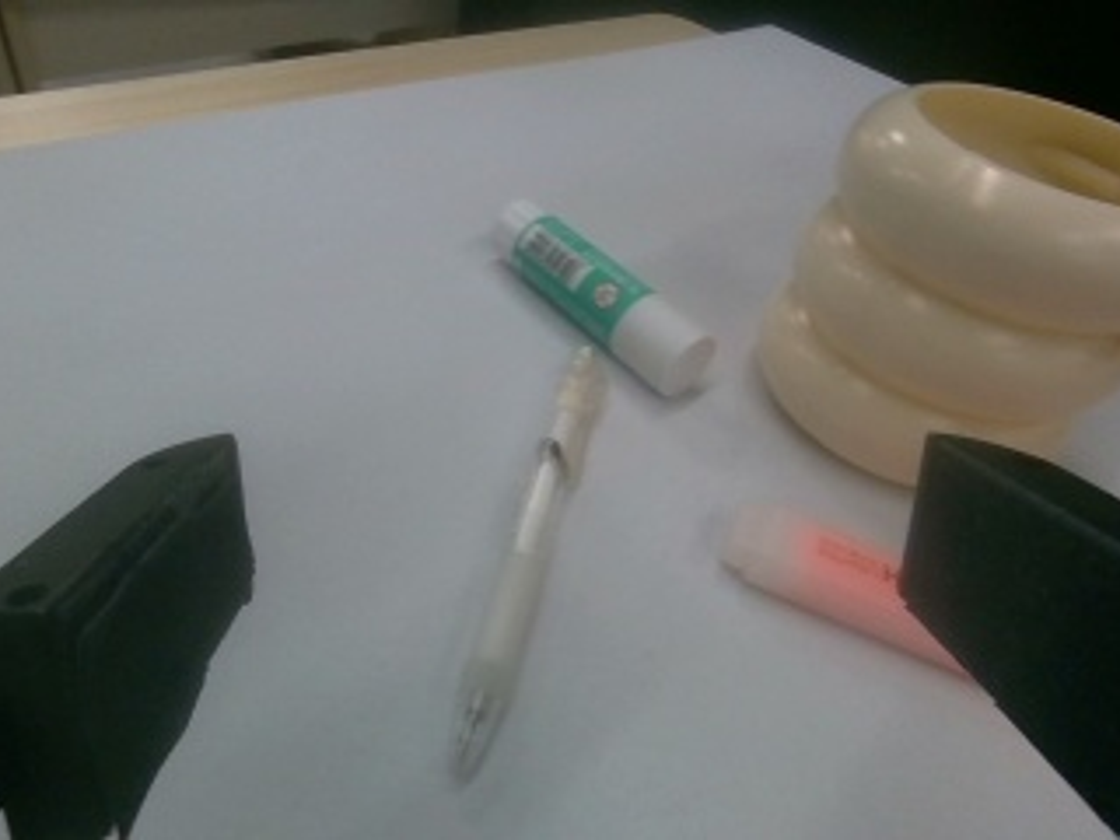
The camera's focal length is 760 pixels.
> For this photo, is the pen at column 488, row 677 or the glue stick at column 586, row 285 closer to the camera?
pen
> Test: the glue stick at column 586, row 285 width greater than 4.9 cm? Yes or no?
No.
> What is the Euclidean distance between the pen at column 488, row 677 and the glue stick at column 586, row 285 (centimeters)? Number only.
14
